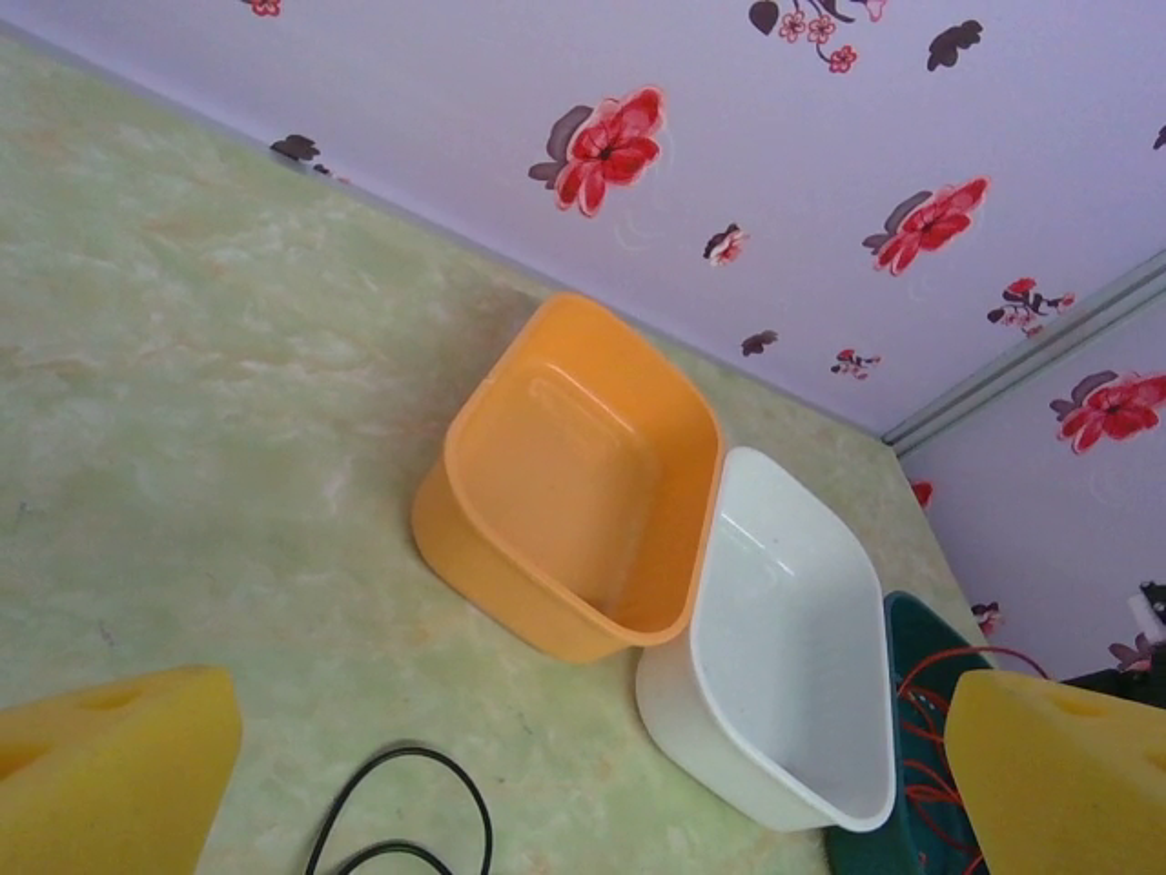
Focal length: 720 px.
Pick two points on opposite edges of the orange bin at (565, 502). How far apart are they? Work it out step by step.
True span ≈ 16.4 cm
Edges: (467, 401), (697, 574)
Span in pixels = √((697 - 467)² + (574 - 401)²) = 288 px
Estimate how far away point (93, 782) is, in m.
0.07
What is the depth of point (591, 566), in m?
0.45
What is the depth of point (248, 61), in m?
0.47
